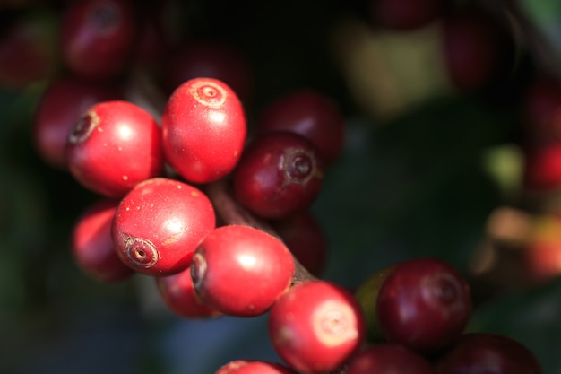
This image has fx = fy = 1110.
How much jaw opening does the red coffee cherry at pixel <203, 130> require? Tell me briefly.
I'd estimate 12mm.
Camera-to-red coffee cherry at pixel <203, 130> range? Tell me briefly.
Looks like 158mm.
